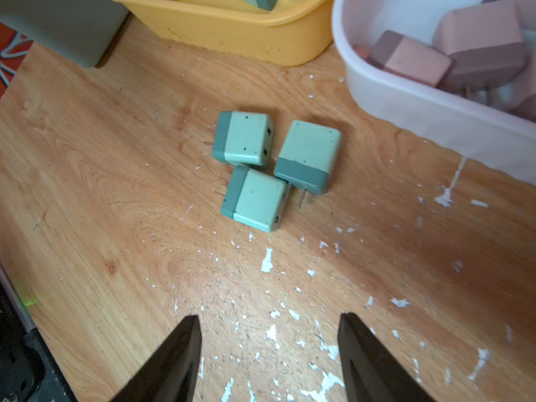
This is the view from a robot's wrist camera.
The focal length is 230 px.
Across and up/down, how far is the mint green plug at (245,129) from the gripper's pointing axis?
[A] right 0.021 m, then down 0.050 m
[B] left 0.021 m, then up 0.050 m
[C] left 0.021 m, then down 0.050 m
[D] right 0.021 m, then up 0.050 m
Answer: [B]
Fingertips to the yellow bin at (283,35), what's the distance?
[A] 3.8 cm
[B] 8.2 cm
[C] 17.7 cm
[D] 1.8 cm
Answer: [C]
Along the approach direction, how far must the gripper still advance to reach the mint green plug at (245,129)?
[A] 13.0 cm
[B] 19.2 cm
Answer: [A]
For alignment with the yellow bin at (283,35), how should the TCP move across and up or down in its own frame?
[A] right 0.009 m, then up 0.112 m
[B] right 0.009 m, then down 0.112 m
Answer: [A]
